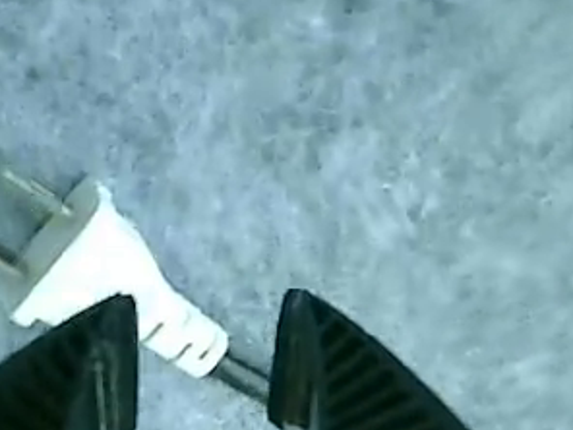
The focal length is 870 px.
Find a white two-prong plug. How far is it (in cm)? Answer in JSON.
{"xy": [90, 256], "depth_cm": 14.3}
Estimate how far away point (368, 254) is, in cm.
14.9
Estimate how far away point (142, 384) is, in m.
0.161
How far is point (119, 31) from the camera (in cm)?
13.4
